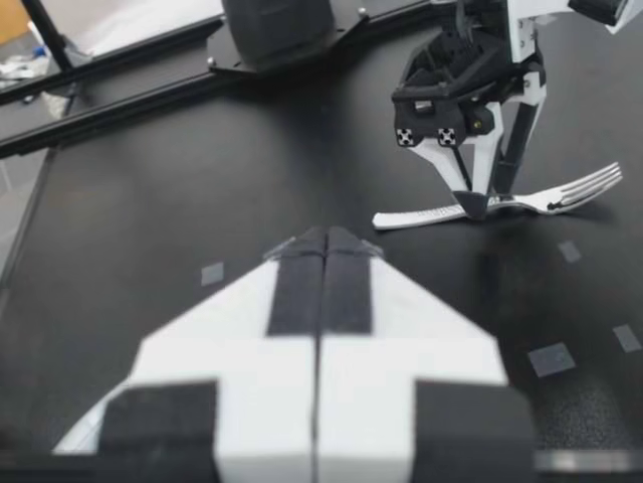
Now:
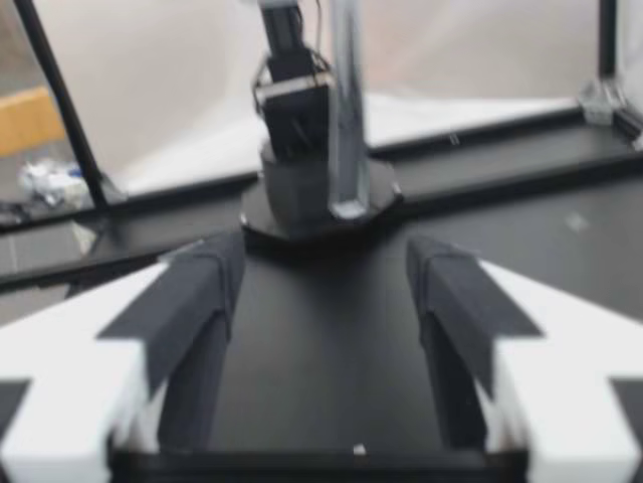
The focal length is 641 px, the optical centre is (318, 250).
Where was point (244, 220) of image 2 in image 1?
[211, 61]
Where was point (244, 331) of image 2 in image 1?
[222, 163]
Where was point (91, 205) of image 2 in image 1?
[57, 70]
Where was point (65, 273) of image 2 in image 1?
[41, 136]
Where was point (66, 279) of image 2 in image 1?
[44, 142]
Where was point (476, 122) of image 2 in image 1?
out of view
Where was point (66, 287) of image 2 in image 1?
[46, 150]
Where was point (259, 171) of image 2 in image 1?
[221, 14]
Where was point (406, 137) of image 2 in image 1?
out of view
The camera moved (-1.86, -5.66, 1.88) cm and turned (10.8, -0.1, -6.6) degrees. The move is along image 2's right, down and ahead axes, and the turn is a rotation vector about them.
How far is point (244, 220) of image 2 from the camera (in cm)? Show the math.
Same point in image 1: (211, 61)
Lens distortion: small
Without the rotation = (211, 61) rotated by (-10.8, 0.1, 6.6) degrees = (231, 176)
Parallax in y = 176 − 220 = -44 px
Pixels from centre = 176 − 250 = -74 px
Depth = (focal length × move down − pixels from centre × move ahead) / parallax = (641 × (-5.66) − (-74) × 1.88) / (-44) = (-3628.06 − (-139.12)) / (-44) = -3488.94 / (-44) = 79.3 cm
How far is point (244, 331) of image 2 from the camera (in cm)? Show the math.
Same point in image 1: (222, 163)
Lens distortion: small
Without the rotation = (222, 163) rotated by (-10.8, 0.1, 6.6) degrees = (228, 274)
Parallax in y = 274 − 331 = -57 px
Pixels from centre = 274 − 250 = 24 px
Depth = (focal length × move down − pixels from centre × move ahead) / parallax = (641 × (-5.66) − 24 × 1.88) / (-57) = (-3628.06 − 45.12) / (-57) = -3673.18 / (-57) = 64.4 cm
